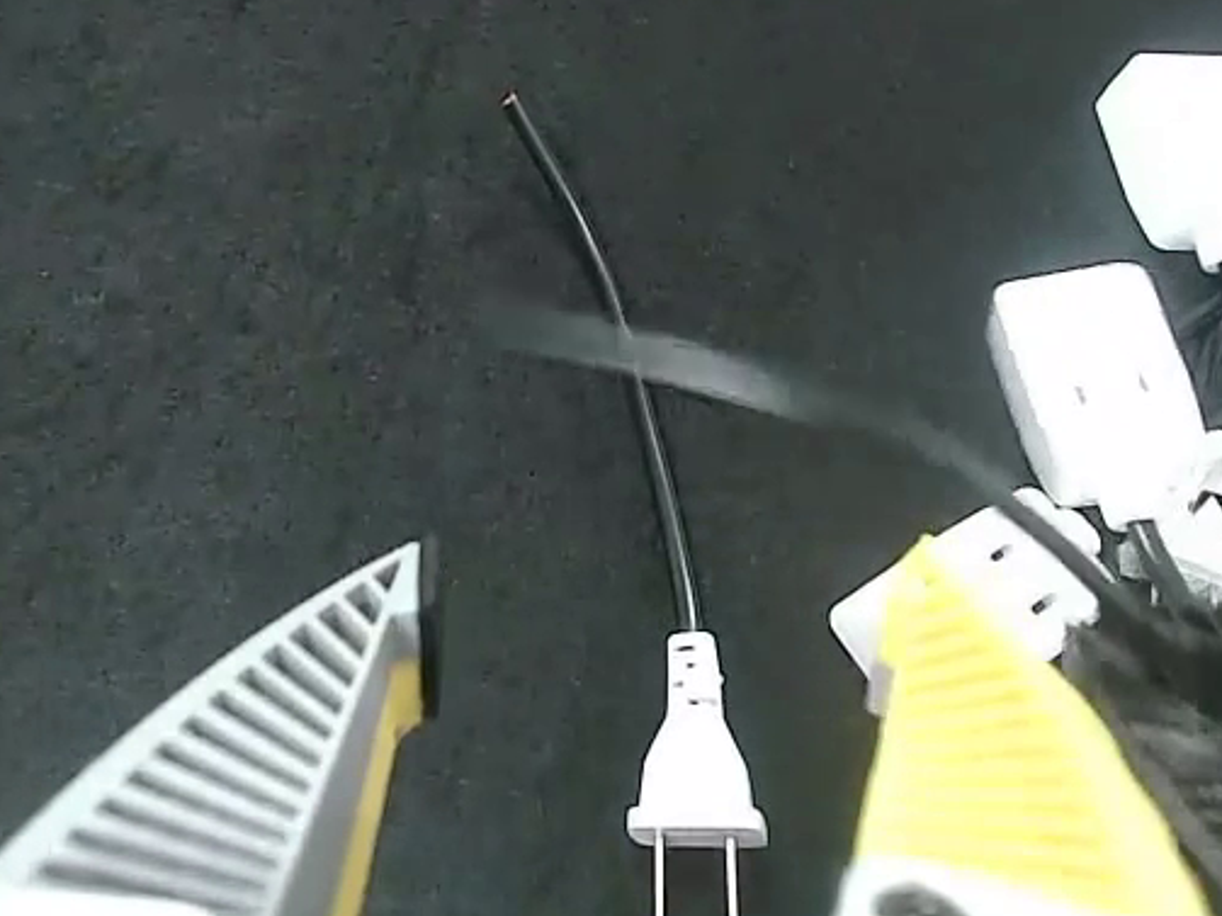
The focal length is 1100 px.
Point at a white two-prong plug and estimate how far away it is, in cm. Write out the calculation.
Position in the image: (693, 803)
Opposite edges: (639, 798), (746, 769)
Span in the image = sqrt((746 - 639)^2 + (798 - 769)^2) = 111 px
Actual span: about 2.0 cm
Depth = focal length * actual span / span in the image = 1100 * 2.0 / 111 = 19.8 cm
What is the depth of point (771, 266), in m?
0.255
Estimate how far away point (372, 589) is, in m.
0.115
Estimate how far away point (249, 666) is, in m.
0.102
